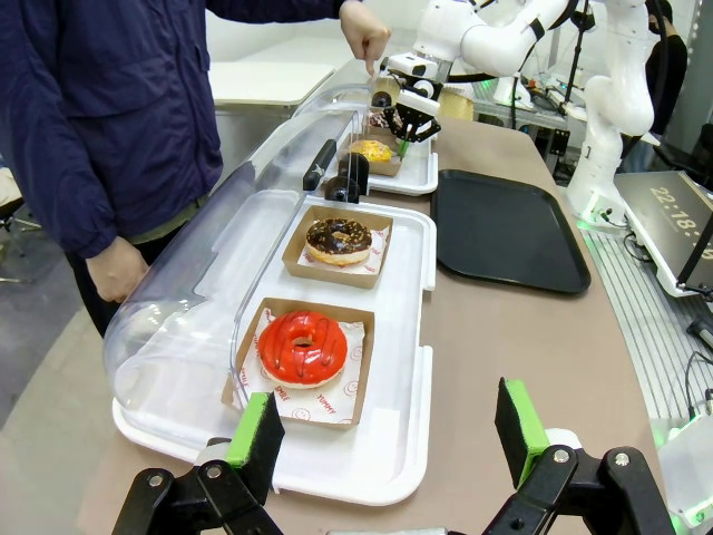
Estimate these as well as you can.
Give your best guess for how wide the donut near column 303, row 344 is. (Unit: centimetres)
Around 9.2 cm
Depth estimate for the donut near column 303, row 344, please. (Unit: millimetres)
Around 414 mm
